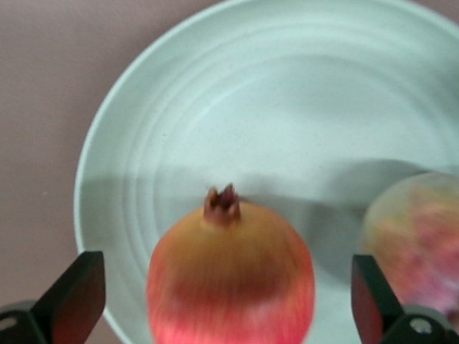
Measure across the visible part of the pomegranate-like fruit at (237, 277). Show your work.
Real size ≈ 6.8 cm
Endpoints: (148, 277), (313, 277)
Size in the image = 313 - 148 = 165 px
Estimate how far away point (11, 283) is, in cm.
24.3
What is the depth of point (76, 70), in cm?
21.7
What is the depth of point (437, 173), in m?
0.209
